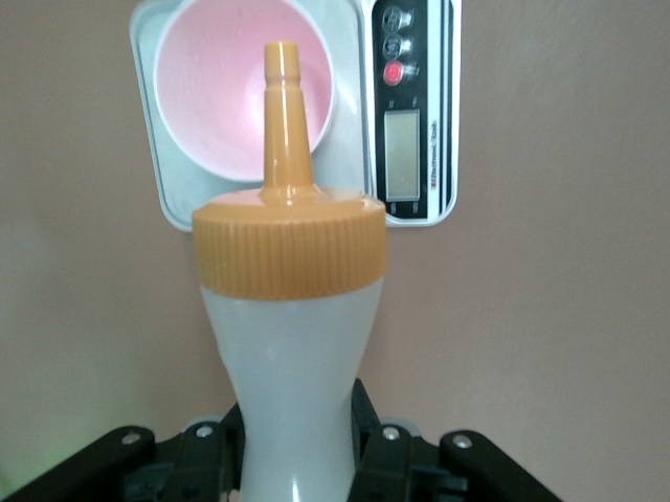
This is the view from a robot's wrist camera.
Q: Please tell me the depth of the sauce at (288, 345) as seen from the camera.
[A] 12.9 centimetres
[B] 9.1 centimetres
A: B
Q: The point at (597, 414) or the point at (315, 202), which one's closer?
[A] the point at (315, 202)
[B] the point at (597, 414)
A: A
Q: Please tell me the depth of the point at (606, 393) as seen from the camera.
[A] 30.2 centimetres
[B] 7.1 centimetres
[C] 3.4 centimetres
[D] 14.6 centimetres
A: A
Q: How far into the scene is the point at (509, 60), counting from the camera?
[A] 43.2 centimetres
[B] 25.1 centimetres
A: B
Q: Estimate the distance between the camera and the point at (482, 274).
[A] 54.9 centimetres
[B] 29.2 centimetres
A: B
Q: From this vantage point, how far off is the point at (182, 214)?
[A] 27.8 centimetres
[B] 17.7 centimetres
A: A
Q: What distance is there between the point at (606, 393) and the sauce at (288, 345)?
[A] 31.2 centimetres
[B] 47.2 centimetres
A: A
